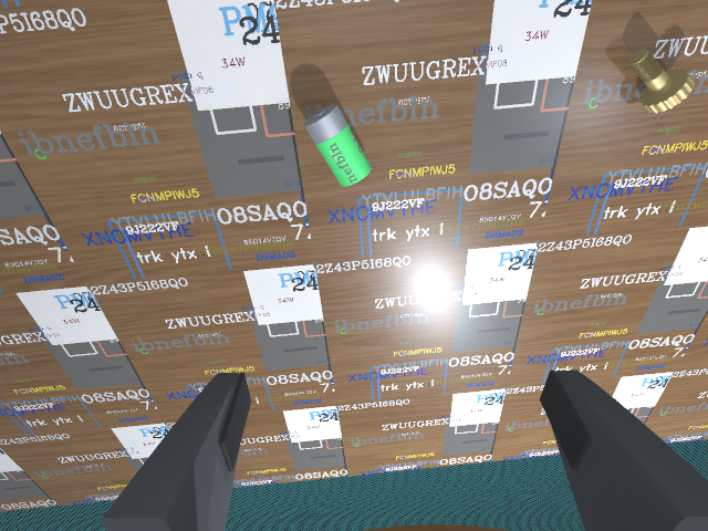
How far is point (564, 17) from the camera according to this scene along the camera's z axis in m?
0.25

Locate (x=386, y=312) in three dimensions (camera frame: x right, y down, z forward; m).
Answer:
(0.032, 0.045, 0.383)

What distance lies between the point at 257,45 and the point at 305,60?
3.1cm

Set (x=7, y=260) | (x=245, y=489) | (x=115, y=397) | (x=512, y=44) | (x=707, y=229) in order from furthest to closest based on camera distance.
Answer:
1. (x=245, y=489)
2. (x=115, y=397)
3. (x=707, y=229)
4. (x=7, y=260)
5. (x=512, y=44)

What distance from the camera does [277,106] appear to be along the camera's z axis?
10.71 inches

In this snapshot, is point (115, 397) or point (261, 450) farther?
point (261, 450)

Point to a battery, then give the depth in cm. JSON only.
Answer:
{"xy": [337, 145], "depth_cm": 26.4}

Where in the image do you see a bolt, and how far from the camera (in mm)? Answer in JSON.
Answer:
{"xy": [659, 82], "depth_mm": 260}

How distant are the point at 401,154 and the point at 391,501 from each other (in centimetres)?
194.9

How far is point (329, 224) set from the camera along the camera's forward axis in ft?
1.07

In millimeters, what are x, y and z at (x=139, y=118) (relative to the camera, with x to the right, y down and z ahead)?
(-147, -100, 271)

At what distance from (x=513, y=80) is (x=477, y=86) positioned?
25 mm

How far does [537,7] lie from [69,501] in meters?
0.75

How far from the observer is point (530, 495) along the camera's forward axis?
189.0cm

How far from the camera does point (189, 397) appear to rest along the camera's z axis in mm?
434

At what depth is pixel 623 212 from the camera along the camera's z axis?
33.7 cm

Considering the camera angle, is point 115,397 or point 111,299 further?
point 115,397

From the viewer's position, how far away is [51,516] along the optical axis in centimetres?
171.9

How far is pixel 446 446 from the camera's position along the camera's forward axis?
519 mm
